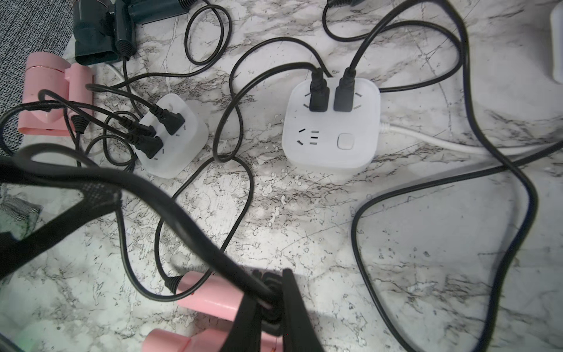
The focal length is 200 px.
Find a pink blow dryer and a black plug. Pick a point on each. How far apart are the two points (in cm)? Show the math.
Pink blow dryer: at (57, 76), depth ≈ 37.9 cm
Black plug: at (344, 89), depth ≈ 18.8 cm
Offset in the image plane ≈ 49.6 cm
Depth offset = 37.9 - 18.8 = 19.1 cm
Distance = √(offset in the image plane² + depth offset²) = √(49.6² + 19.1²) = 53.2 cm
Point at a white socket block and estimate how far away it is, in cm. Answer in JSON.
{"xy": [184, 144], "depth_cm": 26.1}
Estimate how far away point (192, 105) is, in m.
0.316
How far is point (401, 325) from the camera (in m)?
0.174
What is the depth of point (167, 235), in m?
0.268
